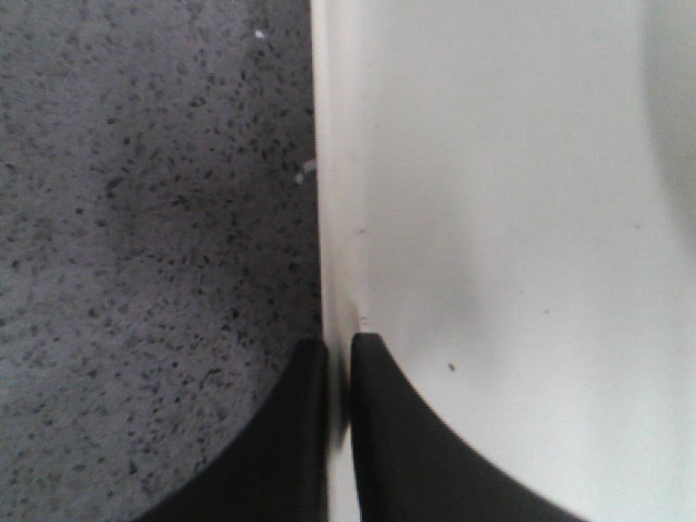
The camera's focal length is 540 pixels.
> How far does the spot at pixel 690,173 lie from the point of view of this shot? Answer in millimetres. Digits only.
140
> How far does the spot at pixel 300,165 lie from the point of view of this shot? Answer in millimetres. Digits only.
146
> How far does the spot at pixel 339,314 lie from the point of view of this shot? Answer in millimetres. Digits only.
144
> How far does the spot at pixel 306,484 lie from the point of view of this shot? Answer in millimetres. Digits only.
66
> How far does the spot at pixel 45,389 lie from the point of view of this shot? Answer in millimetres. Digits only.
159
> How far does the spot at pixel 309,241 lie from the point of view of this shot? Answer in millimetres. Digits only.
146
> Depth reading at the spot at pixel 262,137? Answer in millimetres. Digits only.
148
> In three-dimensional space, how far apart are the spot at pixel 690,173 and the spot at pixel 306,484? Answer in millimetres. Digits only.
130
